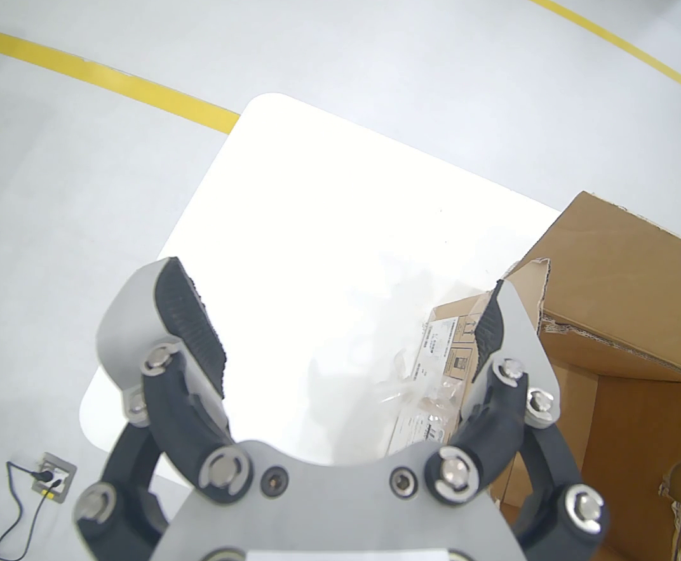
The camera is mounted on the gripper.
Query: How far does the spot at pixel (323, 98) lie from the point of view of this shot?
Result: 48.3 inches.
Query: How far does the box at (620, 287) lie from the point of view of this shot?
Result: 10.7 inches.
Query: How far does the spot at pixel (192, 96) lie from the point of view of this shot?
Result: 45.8 inches.
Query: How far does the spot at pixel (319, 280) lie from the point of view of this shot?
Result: 17.9 inches.
